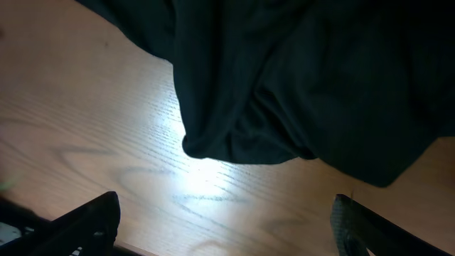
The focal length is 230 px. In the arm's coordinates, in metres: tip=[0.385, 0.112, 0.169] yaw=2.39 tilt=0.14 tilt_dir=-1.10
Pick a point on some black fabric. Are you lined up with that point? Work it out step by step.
Black fabric: pixel (313, 79)
Going straight down, the gripper lands at: (247, 102)
Gap right in the image ≈ 0.064 m
Gap up in the image ≈ 0.028 m
Image right, in the arm's axes = (cos(yaw), sin(yaw)) = (cos(2.39), sin(2.39)) = (-0.731, 0.683)
Image up, in the arm's axes = (-sin(yaw), cos(yaw)) = (-0.683, -0.731)
Move = gap right * image right + gap up * image up = 0.064 * (-0.731, 0.683) + 0.028 * (-0.683, -0.731) = (-0.066, 0.023) m
New position = tip + move = (0.385, 0.112) + (-0.066, 0.023) = (0.319, 0.135) m
Length of the move = sqrt((-0.066)^2 + 0.023^2) = 0.070 m
Lined up (within 0.02 m)? 0.070 >= 0.02, so no
